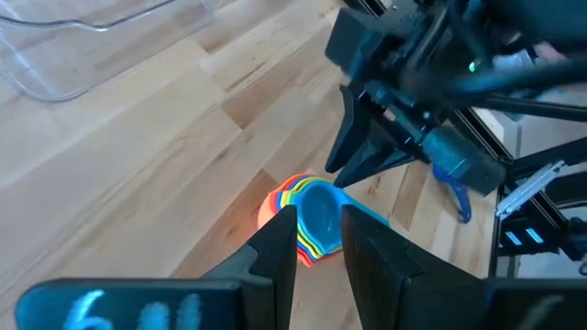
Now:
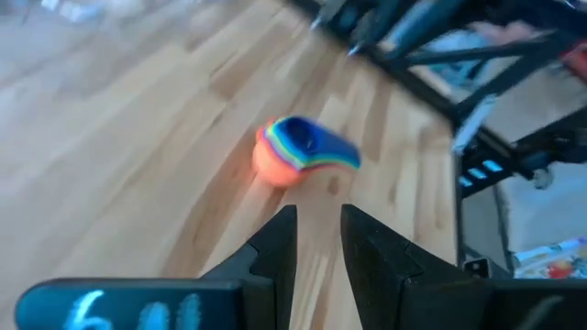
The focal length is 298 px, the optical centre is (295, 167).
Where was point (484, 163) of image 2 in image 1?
[527, 231]
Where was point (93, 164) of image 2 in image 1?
[39, 209]
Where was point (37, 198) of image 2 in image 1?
out of view
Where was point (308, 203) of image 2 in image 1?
[315, 282]
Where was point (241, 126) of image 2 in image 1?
[253, 165]
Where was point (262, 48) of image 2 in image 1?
[301, 58]
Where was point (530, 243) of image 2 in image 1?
hidden
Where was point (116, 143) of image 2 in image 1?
[81, 179]
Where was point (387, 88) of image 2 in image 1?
hidden
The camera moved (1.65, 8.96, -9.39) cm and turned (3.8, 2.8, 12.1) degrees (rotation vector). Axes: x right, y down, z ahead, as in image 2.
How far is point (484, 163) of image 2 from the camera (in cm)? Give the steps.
Same point in image 1: (527, 231)
Lens distortion: small
Without the rotation = (527, 231) rotated by (-3.8, -2.8, -12.1) degrees = (517, 201)
Parallax in y = 201 − 163 = 38 px
Pixels from centre = 201 − 167 = 34 px
Depth = (focal length × move down − pixels from centre × move ahead) ÷ parallax = (298 × 8.96 − 34 × (-9.39)) ÷ 38 = (2670.08 − (-319.26)) ÷ 38 = 2989.34 ÷ 38 = 78.7 cm
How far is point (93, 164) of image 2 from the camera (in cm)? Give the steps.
Same point in image 1: (39, 209)
Lens distortion: small
Without the rotation = (39, 209) rotated by (-3.8, -2.8, -12.1) degrees = (25, 290)
Parallax in y = 290 − 164 = 126 px
Pixels from centre = 290 − 167 = 123 px
Depth = (focal length × move down − pixels from centre × move ahead) ÷ parallax = (298 × 8.96 − 123 × (-9.39)) ÷ 126 = (2670.08 − (-1154.97)) ÷ 126 = 3825.05 ÷ 126 = 30.4 cm
